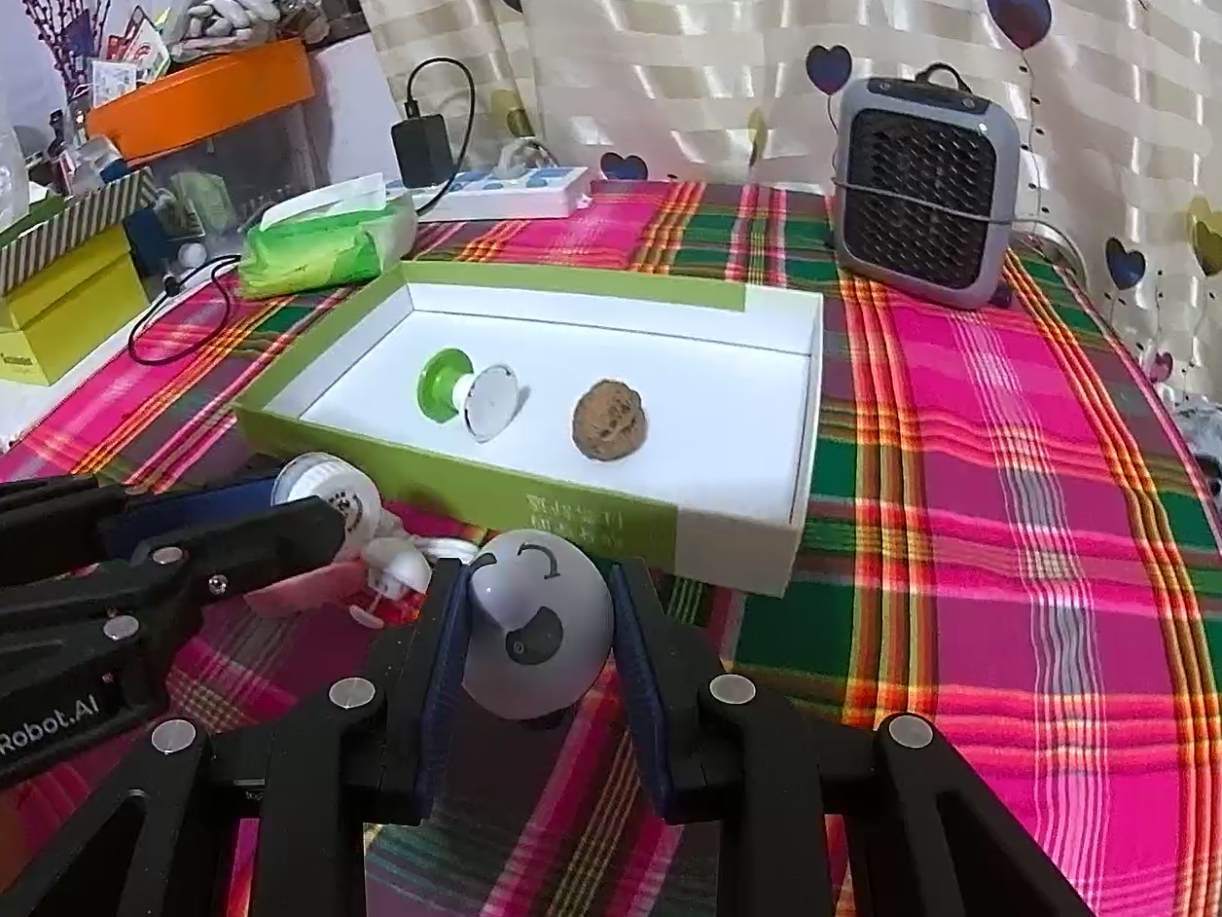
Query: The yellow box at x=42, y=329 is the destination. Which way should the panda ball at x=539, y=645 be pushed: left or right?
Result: left
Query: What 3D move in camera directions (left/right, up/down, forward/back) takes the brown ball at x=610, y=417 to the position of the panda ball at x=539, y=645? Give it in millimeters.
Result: 28 to the left; 46 down; 114 back
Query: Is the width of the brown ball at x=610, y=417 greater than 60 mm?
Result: no
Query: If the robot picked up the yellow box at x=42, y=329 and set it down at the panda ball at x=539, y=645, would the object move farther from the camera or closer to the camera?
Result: closer
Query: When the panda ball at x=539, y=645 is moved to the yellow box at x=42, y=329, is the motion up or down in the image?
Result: up
